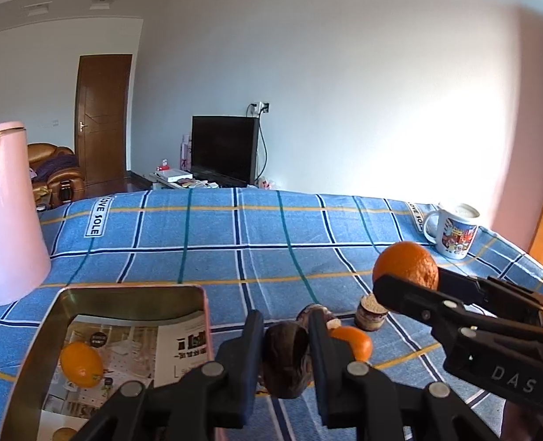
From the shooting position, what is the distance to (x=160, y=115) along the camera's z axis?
2895 millimetres

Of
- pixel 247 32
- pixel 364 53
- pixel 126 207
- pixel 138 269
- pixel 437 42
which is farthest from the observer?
pixel 247 32

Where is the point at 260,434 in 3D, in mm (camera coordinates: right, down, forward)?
(-10, 145, 141)

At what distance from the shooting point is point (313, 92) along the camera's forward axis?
1453 mm

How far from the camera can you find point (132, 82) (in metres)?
3.48

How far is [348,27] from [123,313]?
5.317 feet

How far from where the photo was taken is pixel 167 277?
309 mm

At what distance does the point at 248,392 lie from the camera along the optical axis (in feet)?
0.22

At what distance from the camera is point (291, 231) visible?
17.10 inches

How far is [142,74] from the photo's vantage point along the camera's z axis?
3189mm

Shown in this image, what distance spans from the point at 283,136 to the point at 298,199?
129.8 centimetres

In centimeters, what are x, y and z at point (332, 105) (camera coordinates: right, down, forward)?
(33.3, -65.2, 138.6)

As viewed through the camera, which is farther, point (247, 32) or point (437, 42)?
point (247, 32)

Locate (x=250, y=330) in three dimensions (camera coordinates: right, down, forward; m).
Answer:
(-0.008, 0.042, 0.097)

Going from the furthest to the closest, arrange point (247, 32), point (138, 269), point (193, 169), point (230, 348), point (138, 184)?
point (138, 184)
point (193, 169)
point (247, 32)
point (138, 269)
point (230, 348)

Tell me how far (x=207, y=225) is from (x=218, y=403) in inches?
14.13

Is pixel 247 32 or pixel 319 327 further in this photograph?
pixel 247 32

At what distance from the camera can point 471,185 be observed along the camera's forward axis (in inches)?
37.69

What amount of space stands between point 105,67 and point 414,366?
15.392ft

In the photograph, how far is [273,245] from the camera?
1.326ft

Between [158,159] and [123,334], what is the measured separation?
10.684 ft

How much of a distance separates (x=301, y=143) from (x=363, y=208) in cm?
117.6

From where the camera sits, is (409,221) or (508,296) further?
(409,221)
